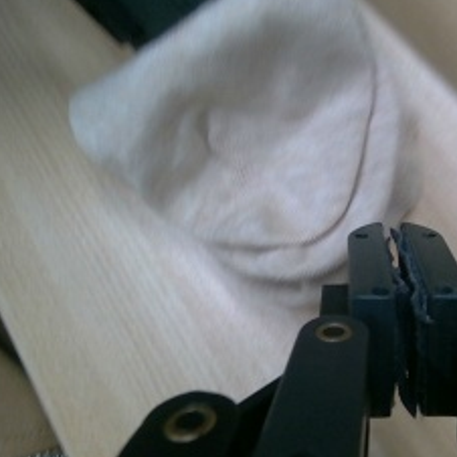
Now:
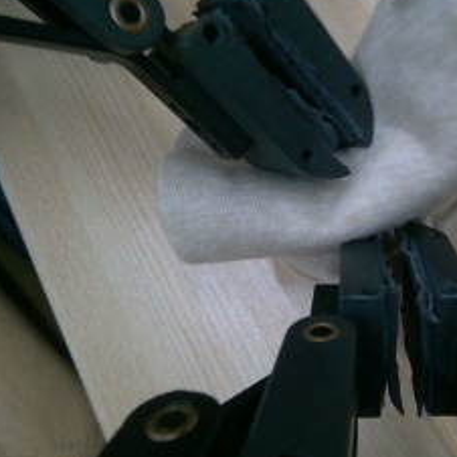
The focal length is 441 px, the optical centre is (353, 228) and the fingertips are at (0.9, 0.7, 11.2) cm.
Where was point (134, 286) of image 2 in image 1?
[79, 287]
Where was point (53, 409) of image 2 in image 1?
[3, 404]
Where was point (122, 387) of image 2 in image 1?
[67, 378]
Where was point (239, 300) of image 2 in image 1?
[175, 293]
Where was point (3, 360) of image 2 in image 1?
out of view
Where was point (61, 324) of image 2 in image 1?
[9, 325]
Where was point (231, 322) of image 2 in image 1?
[170, 314]
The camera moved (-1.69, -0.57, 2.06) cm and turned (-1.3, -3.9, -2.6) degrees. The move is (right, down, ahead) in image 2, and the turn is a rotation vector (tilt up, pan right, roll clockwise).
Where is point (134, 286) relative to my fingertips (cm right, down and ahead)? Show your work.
In image 1: (79, 287)
Lens distortion: small
Corrected for the turn = (79, 287) rotated by (1.3, 3.9, 2.6) degrees = (118, 263)
Shift in y = 263 - 286 = -23 px
Pixels from centre = 263 - 228 = 35 px
Depth = (focal length × move down - pixels from centre × move ahead) / shift = (441 × (-0.57) - 35 × 2.06) / (-23) = (-251.37 - 72.1) / (-23) = -323.47 / (-23) = 14.1 cm
Right of the camera = (x - centre x) × depth / focal length = (134 - 353) × 14.1 / 441 = -7.0 cm
Down from the camera = (y - centre y) × depth / focal length = (286 - 228) × 14.1 / 441 = 1.9 cm
Offset = (right, down, depth) - fingertips = (-7.0, 1.9, 14.1) - (0.9, 0.7, 11.2) = (-7.9, 1.2, 2.9) cm
Between the fingers? no
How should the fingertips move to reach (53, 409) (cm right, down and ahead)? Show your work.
In image 1: (3, 404)
Lens distortion: small
Corrected for the turn = (3, 404) rotated by (1.3, 3.9, 2.6) degrees = (45, 370)
Shift in y = 370 - 409 = -39 px
Pixels from centre = 370 - 228 = 142 px
Depth = (focal length × move down - pixels from centre × move ahead) / shift = (441 × (-0.57) - 142 × 2.06) / (-39) = (-251.37 - 292.52) / (-39) = -543.89 / (-39) = 13.9 cm
Right of the camera ≈ -9.6 cm
Down from the camera ≈ 5.8 cm
Offset = (right, down, depth) - fingertips = (-9.6, 5.8, 13.9) - (0.9, 0.7, 11.2) = (-10.5, 5.1, 2.7) cm
Between the fingers? no
